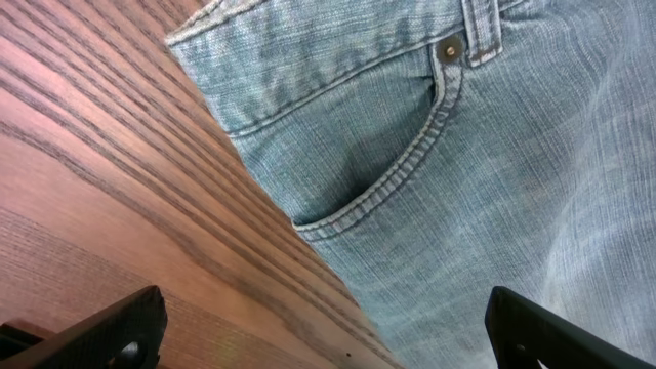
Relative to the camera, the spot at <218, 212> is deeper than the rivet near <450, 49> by 35 millimetres.
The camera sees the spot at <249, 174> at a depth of 163 millimetres.
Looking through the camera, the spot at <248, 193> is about 167 millimetres away.
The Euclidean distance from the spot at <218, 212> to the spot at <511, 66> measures 152 millimetres.
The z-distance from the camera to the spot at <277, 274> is 192 millimetres.
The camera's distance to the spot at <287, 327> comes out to 213 millimetres.
